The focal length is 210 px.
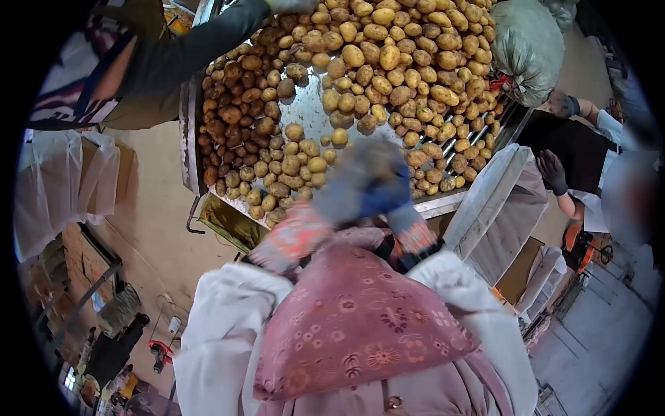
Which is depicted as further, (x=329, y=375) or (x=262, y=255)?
(x=262, y=255)

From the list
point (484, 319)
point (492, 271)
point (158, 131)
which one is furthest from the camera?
point (158, 131)

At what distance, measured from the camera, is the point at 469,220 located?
1.749ft

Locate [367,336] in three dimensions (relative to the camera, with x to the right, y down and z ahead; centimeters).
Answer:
(3.2, 11.8, 17.1)

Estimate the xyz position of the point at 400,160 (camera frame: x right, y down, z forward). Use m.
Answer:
(0.120, -0.087, 0.364)

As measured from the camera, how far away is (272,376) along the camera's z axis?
0.145 metres

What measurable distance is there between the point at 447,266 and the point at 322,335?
27.1 centimetres

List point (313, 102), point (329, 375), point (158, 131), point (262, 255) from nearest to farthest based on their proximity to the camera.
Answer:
point (329, 375)
point (262, 255)
point (313, 102)
point (158, 131)

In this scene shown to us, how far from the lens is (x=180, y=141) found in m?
0.411

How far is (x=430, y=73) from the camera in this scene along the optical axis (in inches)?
15.42

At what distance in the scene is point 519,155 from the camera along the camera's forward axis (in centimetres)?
46.0

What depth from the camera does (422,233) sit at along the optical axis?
0.373 meters

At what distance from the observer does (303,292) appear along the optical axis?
0.244 m

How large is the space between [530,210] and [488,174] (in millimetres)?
340

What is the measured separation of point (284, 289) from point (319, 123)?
384 mm

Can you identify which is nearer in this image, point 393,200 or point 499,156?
point 393,200

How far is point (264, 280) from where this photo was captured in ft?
0.946

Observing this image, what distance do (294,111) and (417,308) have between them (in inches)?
18.80

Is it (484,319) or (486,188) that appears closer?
(484,319)

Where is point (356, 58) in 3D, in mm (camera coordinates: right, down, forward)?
(49, -334, 389)

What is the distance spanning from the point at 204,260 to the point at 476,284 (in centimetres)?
160.1

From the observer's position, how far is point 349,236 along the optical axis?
0.464 meters

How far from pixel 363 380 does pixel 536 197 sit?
0.922m
